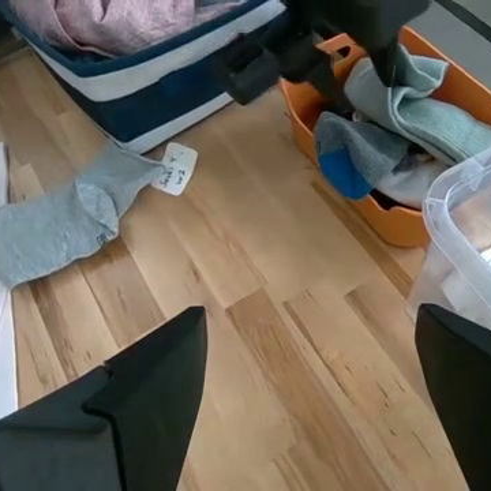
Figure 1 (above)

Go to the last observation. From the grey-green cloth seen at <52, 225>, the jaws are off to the right as seen in the photo.
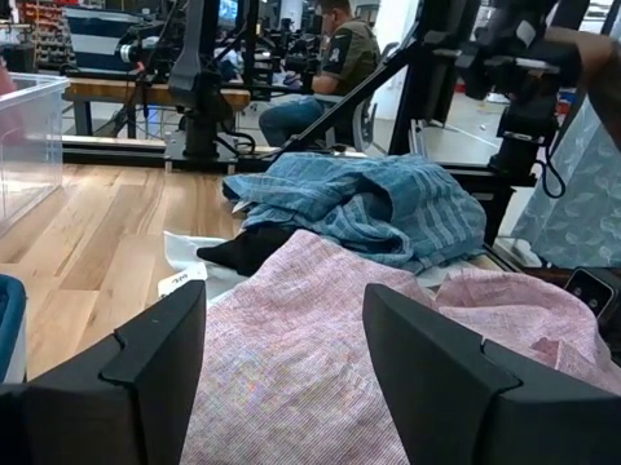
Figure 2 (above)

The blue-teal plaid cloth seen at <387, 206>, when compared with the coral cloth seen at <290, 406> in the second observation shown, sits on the right.
